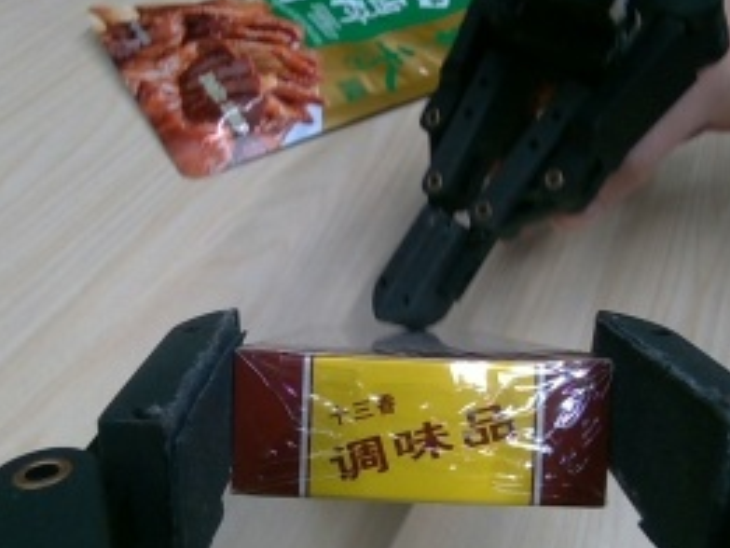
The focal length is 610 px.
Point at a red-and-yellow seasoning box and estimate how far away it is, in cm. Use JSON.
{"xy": [370, 426], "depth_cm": 8.7}
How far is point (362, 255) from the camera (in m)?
0.252
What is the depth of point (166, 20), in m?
0.345
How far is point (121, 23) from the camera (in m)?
0.346
